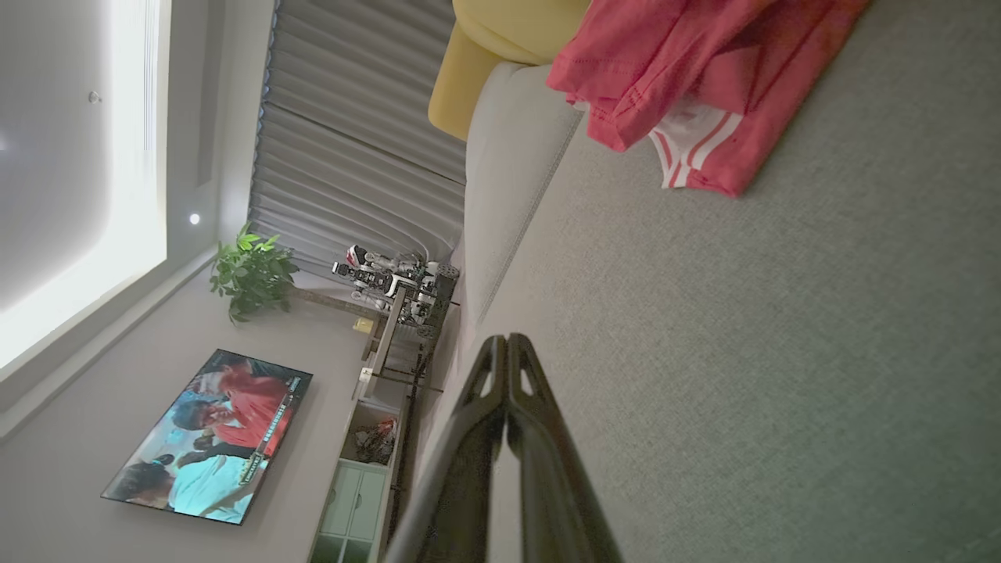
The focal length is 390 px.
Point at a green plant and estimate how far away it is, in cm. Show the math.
Position in the image: (249, 282)
Endpoints: (224, 244), (283, 310)
Size in the image = sqrt((283 - 224)^2 + (310 - 244)^2) = 89 px
Actual size ≈ 77.9 cm
Depth = focal length * actual size / size in the image = 390 * 77.9 / 89 = 341.4 cm
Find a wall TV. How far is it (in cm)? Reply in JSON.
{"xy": [207, 437], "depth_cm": 245.9}
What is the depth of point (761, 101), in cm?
17.0
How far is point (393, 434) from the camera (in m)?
2.786
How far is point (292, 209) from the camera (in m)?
4.015
